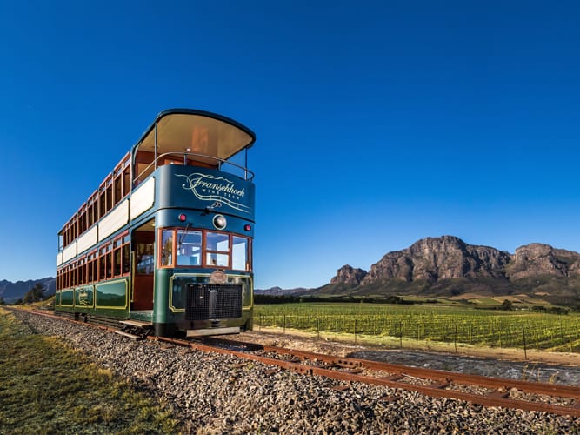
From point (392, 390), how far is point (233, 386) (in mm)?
2623

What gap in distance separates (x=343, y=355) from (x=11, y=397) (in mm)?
8986

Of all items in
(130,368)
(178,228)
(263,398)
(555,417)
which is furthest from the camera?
(178,228)

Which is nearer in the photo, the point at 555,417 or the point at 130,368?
the point at 555,417

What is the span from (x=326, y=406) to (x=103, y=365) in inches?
274

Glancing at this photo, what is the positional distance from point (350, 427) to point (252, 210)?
882cm

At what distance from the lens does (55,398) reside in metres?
7.55

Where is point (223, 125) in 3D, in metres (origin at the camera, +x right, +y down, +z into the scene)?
(-2.04, -2.79, 13.03)

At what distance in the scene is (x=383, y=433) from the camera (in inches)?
188

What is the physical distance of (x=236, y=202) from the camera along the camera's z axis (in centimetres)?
1267

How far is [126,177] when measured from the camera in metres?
14.4

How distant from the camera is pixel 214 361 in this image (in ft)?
29.8

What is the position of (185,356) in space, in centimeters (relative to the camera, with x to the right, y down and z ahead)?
(-243, 323, 999)

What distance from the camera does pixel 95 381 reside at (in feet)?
28.6

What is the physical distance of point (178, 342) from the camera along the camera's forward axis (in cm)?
1194

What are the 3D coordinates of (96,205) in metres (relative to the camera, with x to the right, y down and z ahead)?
(-8.21, -0.50, 18.24)

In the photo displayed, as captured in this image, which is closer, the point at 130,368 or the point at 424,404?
the point at 424,404

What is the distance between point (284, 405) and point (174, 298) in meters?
6.06

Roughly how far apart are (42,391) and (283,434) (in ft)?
17.6

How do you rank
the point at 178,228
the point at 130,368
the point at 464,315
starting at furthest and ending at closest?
the point at 464,315 > the point at 178,228 > the point at 130,368

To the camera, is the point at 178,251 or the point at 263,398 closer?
the point at 263,398

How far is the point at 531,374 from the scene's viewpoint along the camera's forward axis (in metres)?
11.0

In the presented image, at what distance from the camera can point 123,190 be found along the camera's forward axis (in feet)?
47.5
